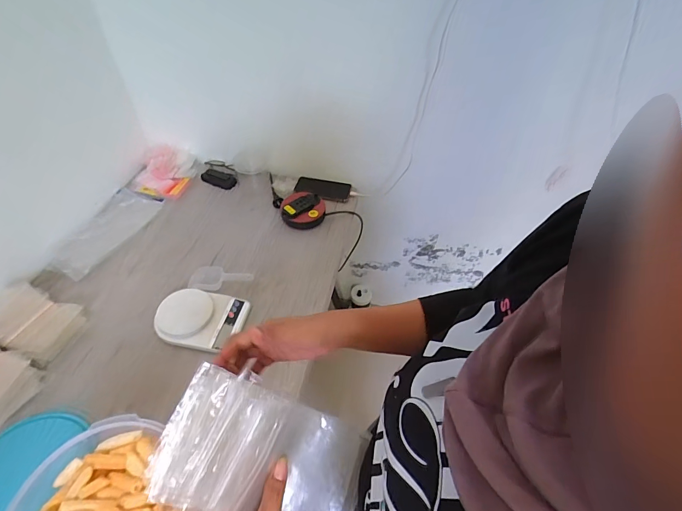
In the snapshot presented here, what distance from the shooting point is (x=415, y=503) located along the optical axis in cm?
26.0

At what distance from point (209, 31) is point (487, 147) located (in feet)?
2.315

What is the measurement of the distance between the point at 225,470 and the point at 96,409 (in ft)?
1.612

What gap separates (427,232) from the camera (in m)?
1.245

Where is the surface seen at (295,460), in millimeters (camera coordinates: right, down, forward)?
(-48, 214, 381)

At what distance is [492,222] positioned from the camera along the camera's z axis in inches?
46.13

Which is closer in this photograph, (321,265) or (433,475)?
(433,475)

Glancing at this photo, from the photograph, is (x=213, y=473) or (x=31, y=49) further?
(x=31, y=49)

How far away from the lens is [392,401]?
12.84 inches

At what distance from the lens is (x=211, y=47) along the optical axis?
69.7 cm

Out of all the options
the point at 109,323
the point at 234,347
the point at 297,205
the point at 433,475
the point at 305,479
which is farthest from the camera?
the point at 297,205

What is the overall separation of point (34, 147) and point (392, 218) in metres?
1.036

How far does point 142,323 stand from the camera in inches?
31.14

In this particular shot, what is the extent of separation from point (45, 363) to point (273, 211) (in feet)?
2.011

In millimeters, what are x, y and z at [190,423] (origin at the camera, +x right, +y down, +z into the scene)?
(-140, 157, 340)

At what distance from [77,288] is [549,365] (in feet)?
3.138

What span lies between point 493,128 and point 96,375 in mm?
1037

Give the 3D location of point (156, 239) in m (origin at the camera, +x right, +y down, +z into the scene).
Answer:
(-0.498, -0.044, 0.986)

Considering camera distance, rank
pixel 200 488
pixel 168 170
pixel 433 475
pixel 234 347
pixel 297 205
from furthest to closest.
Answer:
pixel 168 170 > pixel 297 205 > pixel 234 347 > pixel 200 488 > pixel 433 475

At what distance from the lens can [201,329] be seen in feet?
2.469

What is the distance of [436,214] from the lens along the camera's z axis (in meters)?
1.173

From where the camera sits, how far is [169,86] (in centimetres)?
84.9

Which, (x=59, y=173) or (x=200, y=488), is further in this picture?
(x=59, y=173)
